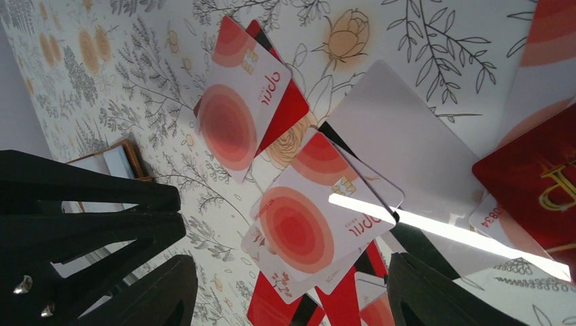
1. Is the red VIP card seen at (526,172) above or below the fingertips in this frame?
Above.
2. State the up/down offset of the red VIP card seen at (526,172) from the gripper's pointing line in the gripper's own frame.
Up: 3.1 centimetres.
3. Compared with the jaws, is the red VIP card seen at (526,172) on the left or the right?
Right.
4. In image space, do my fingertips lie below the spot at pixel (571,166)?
Yes.
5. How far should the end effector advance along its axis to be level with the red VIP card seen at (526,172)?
1.0 centimetres.
